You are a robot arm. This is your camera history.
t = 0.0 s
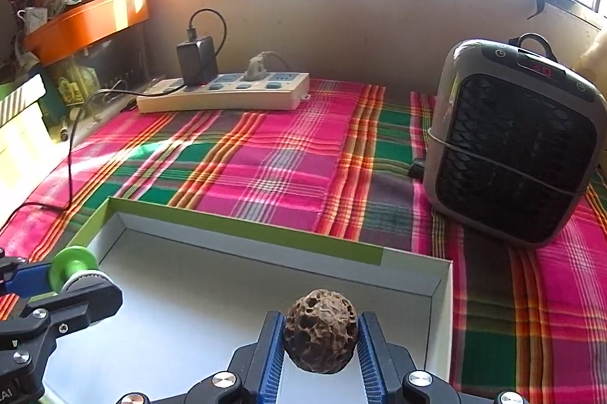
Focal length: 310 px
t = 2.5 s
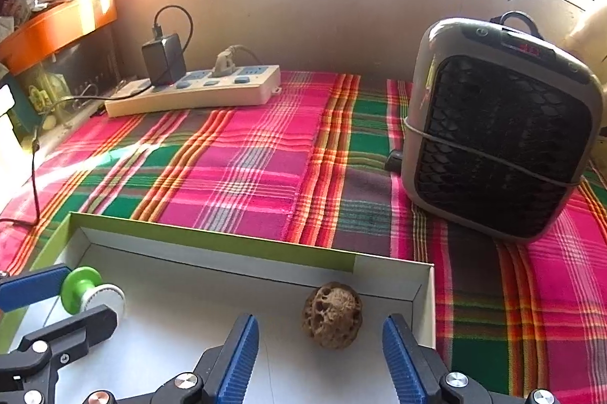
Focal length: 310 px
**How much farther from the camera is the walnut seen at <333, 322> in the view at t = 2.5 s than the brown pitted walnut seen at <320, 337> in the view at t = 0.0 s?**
2.9 cm

